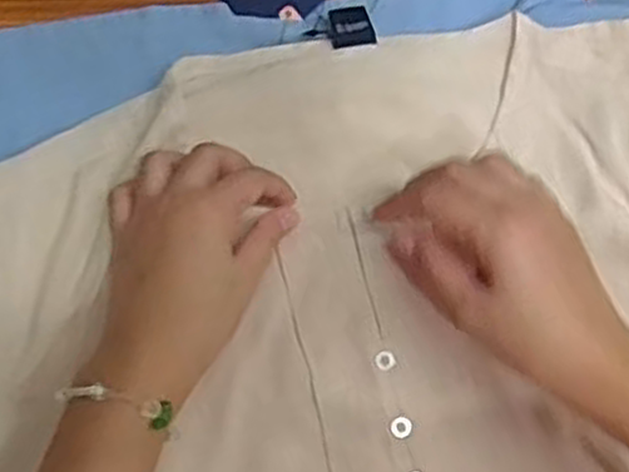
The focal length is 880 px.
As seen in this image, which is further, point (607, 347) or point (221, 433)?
point (221, 433)

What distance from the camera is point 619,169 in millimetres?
482

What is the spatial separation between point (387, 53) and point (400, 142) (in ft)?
0.165

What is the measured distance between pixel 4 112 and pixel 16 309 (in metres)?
0.116

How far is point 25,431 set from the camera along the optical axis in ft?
1.506

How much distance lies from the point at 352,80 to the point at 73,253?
180 mm

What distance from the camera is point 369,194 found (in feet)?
1.600

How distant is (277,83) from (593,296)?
0.673 feet

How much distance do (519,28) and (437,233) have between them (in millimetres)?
162

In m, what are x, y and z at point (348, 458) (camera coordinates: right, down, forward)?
(0.018, 0.116, 0.460)

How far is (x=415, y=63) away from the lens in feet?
1.622

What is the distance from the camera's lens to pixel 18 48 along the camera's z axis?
1.669 feet

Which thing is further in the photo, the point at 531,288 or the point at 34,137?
the point at 34,137

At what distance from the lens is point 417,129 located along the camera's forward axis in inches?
19.39

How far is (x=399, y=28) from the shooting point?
1.668 ft

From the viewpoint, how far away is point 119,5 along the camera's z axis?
0.517 meters

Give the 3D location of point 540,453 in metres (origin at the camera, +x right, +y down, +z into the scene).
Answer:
(0.119, 0.115, 0.466)

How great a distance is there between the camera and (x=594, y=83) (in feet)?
1.625

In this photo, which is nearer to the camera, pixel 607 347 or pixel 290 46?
pixel 607 347

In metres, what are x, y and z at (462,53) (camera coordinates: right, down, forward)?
(0.084, -0.103, 0.498)

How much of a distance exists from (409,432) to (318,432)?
4.7 cm
